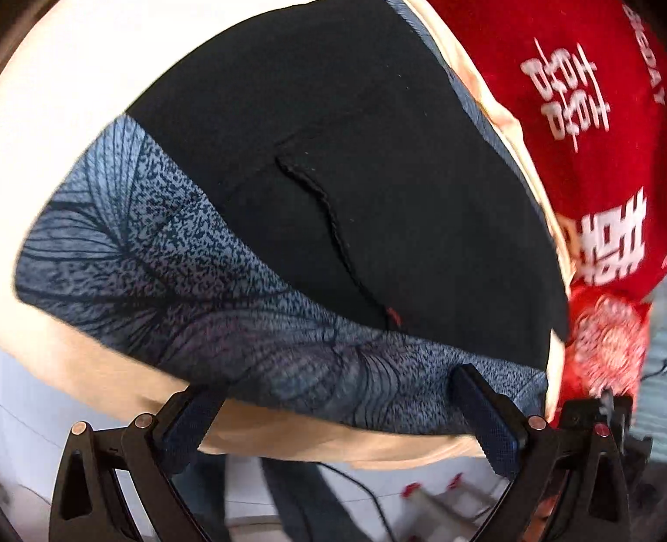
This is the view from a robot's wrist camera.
Input: How far is the point at <536, 123> from me, looking through this camera?
Options: 0.511 metres | 0.147 metres | 0.274 metres | 0.951 metres
Output: 0.274 metres
Input: How far is the point at <555, 225> located from the point at <532, 107>?
Options: 0.272 metres | 0.180 metres
Output: 0.272 metres
Input: Depth estimate for the point at <532, 107>, please.
Options: 0.516 metres | 0.127 metres | 0.063 metres | 0.256 metres
Output: 0.256 metres
Input: how far away is the point at <538, 154> from the camera in this shot
Options: 0.320 metres | 0.068 metres | 0.147 metres | 0.031 metres
Output: 0.320 metres
Input: If I'm looking through this camera, how far away is the point at <232, 498>?
Options: 0.605 metres | 0.304 metres
Output: 0.605 metres
Input: what is distance of the point at <555, 225> to the camera
Options: 1.788 metres | 0.410 metres | 0.856 metres
Output: 0.410 metres
